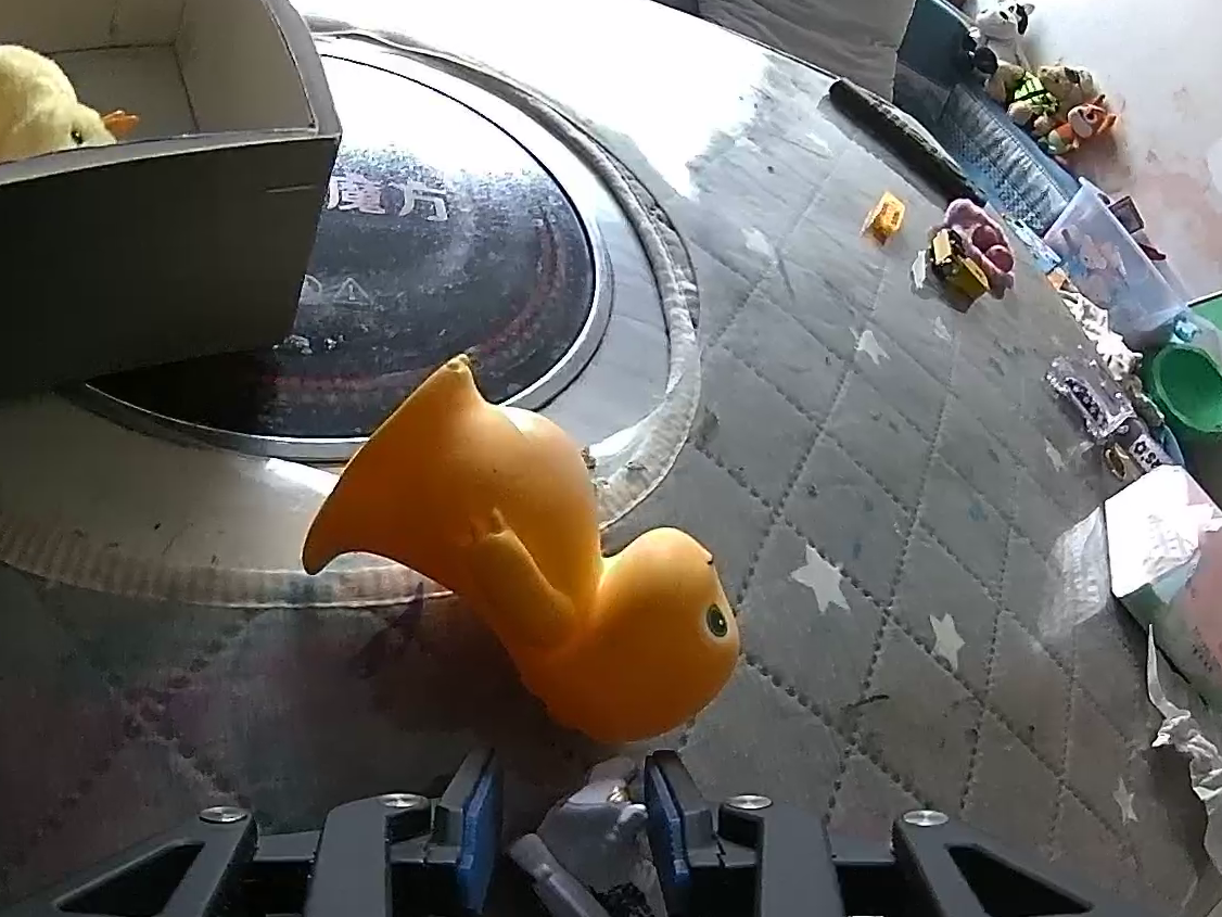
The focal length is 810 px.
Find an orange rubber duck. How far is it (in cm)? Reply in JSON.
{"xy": [568, 591], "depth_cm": 15.5}
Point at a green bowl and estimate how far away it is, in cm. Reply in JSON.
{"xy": [1192, 386], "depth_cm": 144.5}
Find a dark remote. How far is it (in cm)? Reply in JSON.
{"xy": [894, 125], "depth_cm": 54.7}
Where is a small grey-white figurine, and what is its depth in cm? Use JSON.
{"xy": [595, 830], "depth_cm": 14.0}
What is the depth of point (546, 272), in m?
0.269
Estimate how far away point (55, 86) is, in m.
0.145
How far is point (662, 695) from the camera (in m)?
0.161
